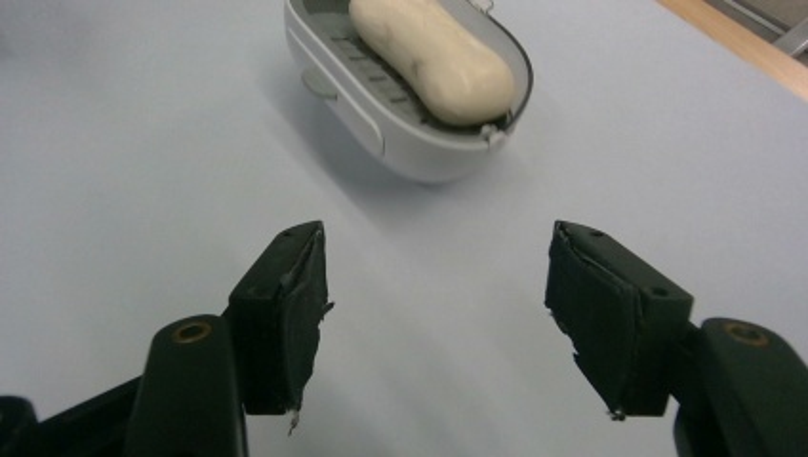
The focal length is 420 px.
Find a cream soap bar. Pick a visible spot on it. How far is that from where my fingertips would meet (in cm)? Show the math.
Where the fingertips would meet: at (436, 252), depth ≈ 11.2 cm
Cream soap bar: at (456, 71), depth ≈ 17.5 cm
Forward = object depth - fingertip depth = 17.5 - 11.2 = 6.3 cm
Right of the fingertips ≈ 1.4 cm
Down from the fingertips ≈ -7.3 cm
Straight-line distance = √(forward² + right² + down²) = √(6.3² + 1.4² + (-7.3)²) = 9.7 cm
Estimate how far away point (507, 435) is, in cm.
17.4
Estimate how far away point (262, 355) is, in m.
0.070
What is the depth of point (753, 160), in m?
0.234
